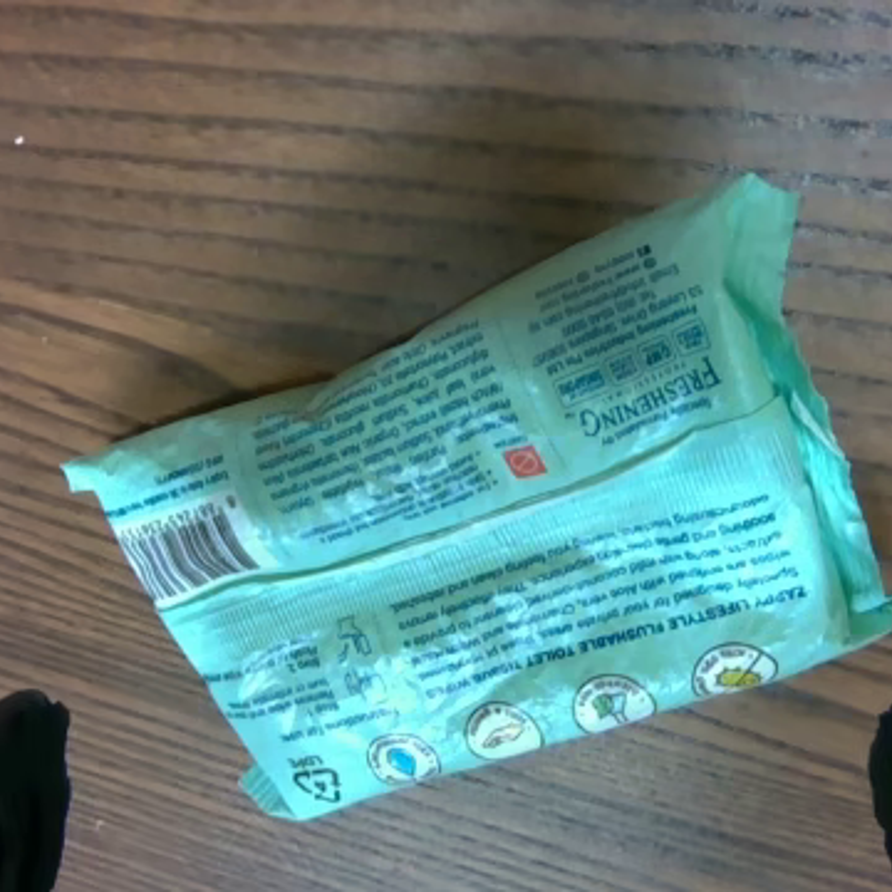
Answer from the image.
Prompt: Which way, left or right in the camera's view, would the packet seen at column 504, row 543 move if kicked on the side turned toward the barcode seen at column 184, row 553?
Response: right

Prompt: Packing a shelf left to right in the order shown in the photo, does the packet seen at column 504, row 543 go in before or after the barcode seen at column 184, row 553?
Response: after

